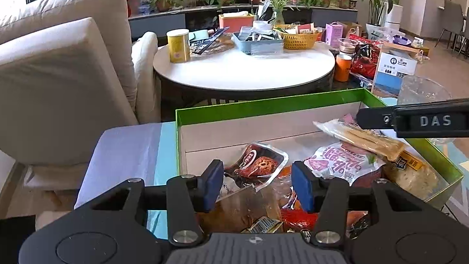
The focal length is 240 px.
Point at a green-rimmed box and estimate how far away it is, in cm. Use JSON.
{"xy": [269, 103], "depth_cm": 31.0}
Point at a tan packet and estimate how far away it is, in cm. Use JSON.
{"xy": [363, 137], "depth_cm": 25.5}
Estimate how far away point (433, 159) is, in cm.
22.4
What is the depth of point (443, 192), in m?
0.172
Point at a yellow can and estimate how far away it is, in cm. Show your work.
Location: (179, 45)
Opposite edges: (168, 47), (189, 45)
Apparent size = sqrt((189 - 168)^2 + (47 - 45)^2) = 21 px
Real size: about 7.8 cm
Depth = focal length * real size / apparent size = 240 * 7.8 / 21 = 89.1 cm
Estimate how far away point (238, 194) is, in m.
0.224
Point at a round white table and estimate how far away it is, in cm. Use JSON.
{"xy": [243, 69], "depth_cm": 81.7}
